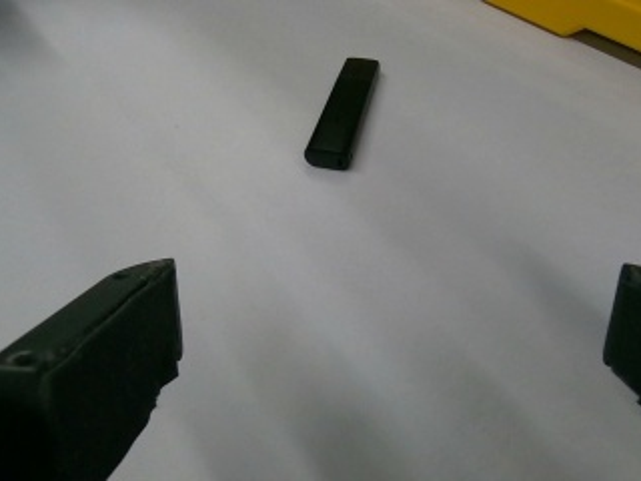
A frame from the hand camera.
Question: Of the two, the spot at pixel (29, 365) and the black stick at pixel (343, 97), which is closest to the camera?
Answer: The spot at pixel (29, 365).

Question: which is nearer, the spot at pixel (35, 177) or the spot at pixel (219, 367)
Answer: The spot at pixel (219, 367).

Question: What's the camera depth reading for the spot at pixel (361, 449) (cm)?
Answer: 11.9 cm.

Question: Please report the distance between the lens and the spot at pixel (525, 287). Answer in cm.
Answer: 13.7 cm.

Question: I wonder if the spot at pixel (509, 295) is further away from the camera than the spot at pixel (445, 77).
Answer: No.

